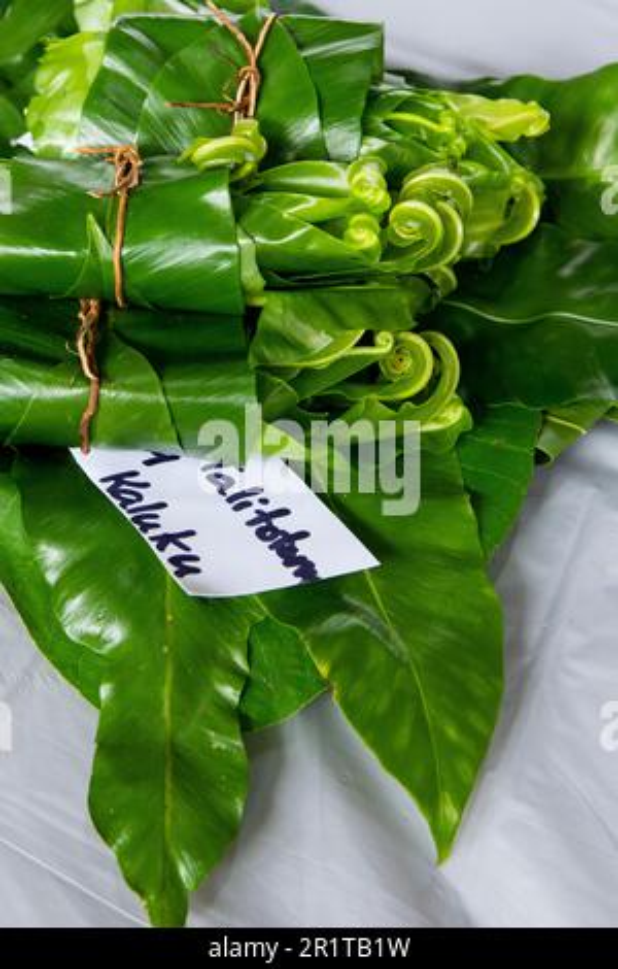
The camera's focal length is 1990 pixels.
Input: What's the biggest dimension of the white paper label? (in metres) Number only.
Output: 0.114
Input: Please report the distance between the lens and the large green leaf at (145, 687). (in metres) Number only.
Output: 0.678
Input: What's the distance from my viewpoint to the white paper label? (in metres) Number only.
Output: 0.722
